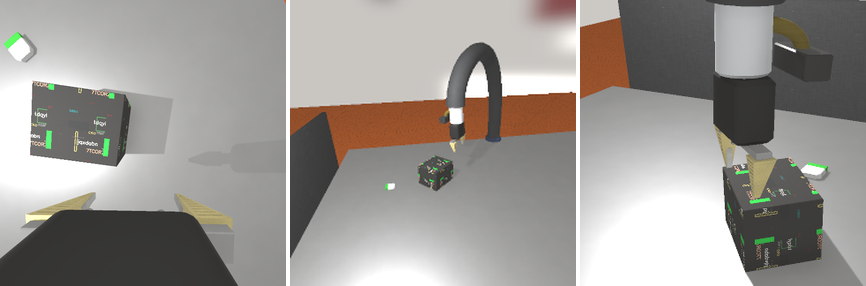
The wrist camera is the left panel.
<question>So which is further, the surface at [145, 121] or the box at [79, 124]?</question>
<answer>surface at [145, 121]</answer>
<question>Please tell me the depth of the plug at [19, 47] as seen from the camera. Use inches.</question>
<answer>7.9</answer>
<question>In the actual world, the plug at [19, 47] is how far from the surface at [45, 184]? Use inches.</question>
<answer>9.8</answer>
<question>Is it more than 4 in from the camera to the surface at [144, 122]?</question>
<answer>yep</answer>
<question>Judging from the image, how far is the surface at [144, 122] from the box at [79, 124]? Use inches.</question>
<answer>4.6</answer>
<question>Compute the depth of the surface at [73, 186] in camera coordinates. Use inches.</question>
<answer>9.5</answer>
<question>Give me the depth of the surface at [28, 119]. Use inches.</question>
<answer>8.9</answer>
